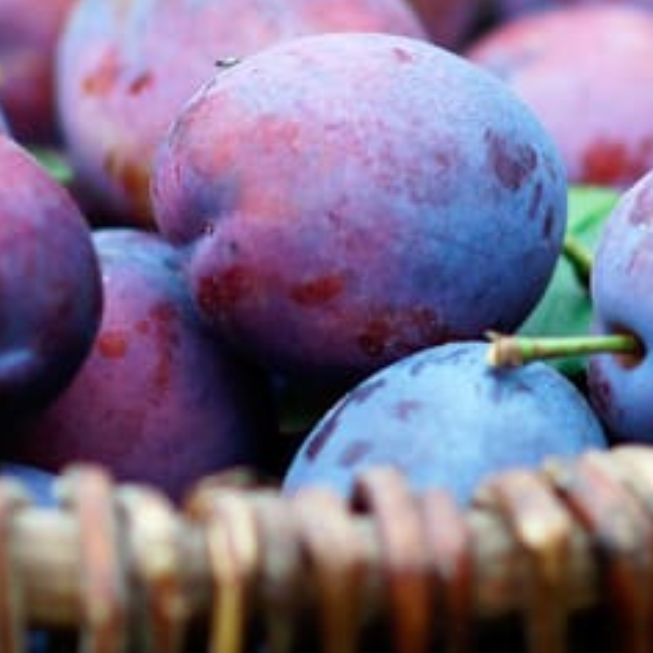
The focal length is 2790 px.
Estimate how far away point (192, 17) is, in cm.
37.2
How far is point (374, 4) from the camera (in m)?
0.378
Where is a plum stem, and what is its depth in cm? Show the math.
Pixel: (557, 347)
Edges: (488, 350), (640, 344)
Apparent size = √((640 - 488)² + (350 - 344)²) = 152 px
Actual size ≈ 1.7 cm
Distance = focal length × actual size / apparent size = 2790 × 1.7 / 152 = 31.2 cm
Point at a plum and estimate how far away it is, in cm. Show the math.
Pixel: (358, 200)
Edges: (153, 195), (563, 206)
Apparent size = √((563 - 153)² + (206 - 195)²) = 410 px
Actual size ≈ 4.7 cm
Distance = focal length × actual size / apparent size = 2790 × 4.7 / 410 = 32.0 cm
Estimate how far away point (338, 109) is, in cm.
31.9
